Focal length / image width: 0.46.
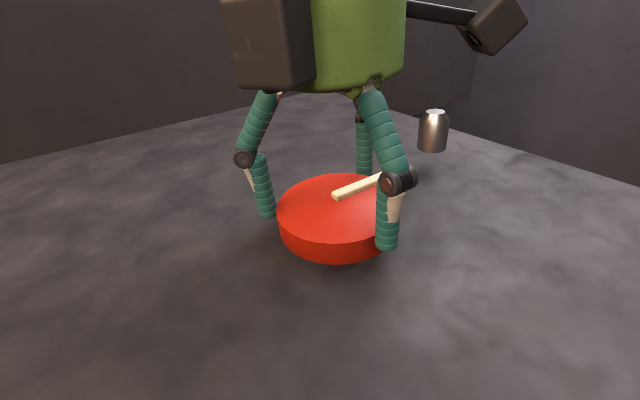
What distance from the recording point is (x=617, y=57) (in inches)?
49.12

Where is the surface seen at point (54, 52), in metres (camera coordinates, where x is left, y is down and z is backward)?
(0.454, -0.252, -0.525)

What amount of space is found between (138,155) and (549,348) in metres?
0.436

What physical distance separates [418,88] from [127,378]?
1.048 meters

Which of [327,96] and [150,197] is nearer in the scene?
[150,197]

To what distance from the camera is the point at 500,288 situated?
0.174 metres

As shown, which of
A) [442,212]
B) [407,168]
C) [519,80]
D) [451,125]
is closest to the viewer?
[407,168]

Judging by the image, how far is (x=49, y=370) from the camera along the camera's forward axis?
0.511 feet

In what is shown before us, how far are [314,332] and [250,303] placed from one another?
0.043m

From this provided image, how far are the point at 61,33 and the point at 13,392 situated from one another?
0.602 metres

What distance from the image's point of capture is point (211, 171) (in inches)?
13.08

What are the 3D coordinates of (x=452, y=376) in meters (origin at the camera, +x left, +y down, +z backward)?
(-0.059, 0.079, -0.137)

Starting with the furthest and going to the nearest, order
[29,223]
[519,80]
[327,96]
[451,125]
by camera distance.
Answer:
[451,125]
[519,80]
[327,96]
[29,223]

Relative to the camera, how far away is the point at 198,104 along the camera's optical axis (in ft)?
2.226

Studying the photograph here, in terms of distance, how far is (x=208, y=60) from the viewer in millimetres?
651

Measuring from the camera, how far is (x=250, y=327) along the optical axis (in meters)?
0.167

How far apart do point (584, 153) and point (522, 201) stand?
165.5 centimetres

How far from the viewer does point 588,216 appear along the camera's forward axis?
219mm

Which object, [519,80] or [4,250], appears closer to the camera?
[4,250]

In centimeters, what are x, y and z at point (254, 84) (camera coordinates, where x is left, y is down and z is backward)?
(2.8, -5.0, -13.3)

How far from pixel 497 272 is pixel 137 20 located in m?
0.691

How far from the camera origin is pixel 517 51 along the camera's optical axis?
155.3cm

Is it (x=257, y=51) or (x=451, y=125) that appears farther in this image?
(x=451, y=125)
